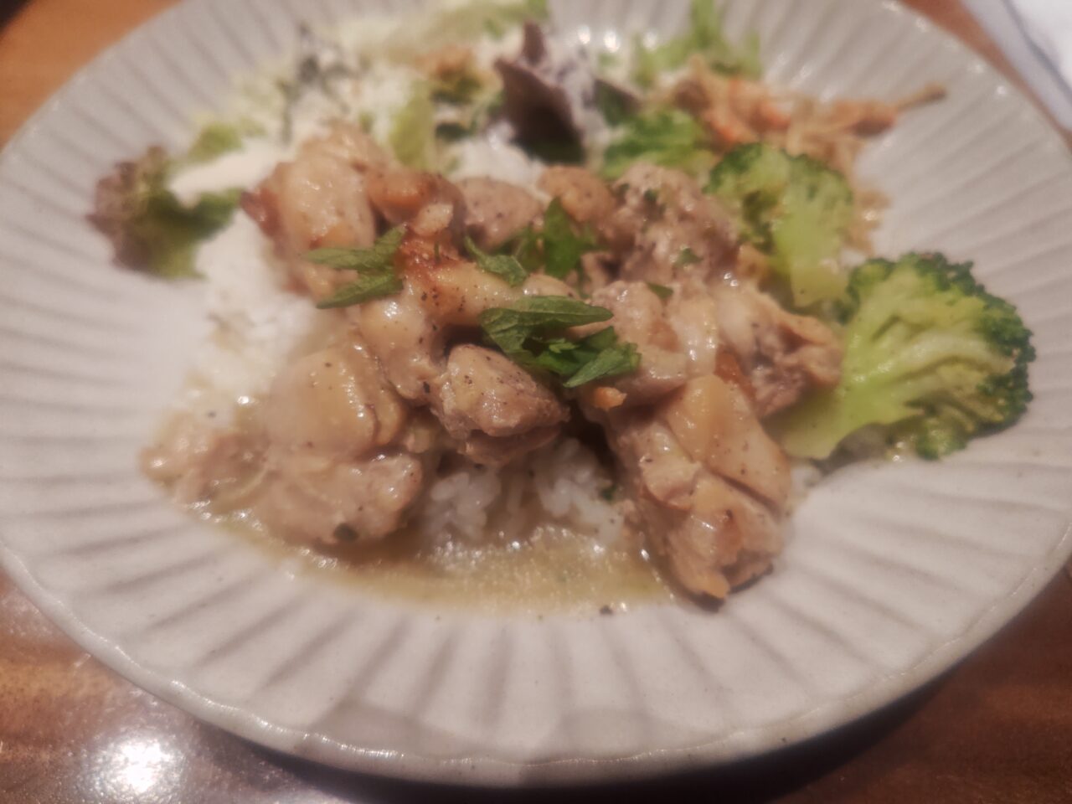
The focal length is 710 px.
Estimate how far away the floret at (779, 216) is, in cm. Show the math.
Edges: (731, 149), (842, 296)
Physical span ≈ 4.0 cm
Span in pixels = √((842 - 731)² + (296 - 149)²) = 184 px
Depth = focal length · physical span / span in pixels = 710 · 4.0 / 184 = 15.4 cm
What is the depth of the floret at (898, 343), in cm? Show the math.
Edges: (774, 419), (1018, 419)
Physical span ≈ 4.6 cm
Span in pixels = 1018 - 774 = 244 px
Depth = focal length · physical span / span in pixels = 710 · 4.6 / 244 = 13.4 cm
